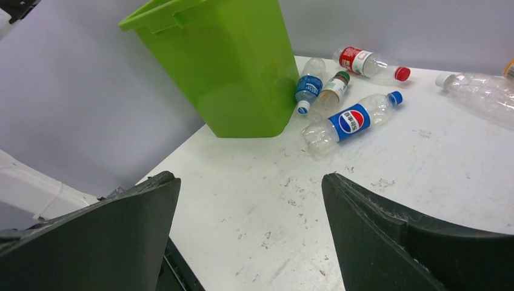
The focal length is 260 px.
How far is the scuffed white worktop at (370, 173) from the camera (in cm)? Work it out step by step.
Actual span: about 67.3 cm
Edges: (173, 240), (505, 129)
Span in the image = sqrt((505 - 173)^2 + (240 - 129)^2) = 350 px
Distance from the camera = focal length * actual span / span in the image = 260 * 67.3 / 350 = 50.0 cm
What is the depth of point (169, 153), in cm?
88.1
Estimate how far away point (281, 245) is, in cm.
47.0
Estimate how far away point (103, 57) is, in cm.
67.6
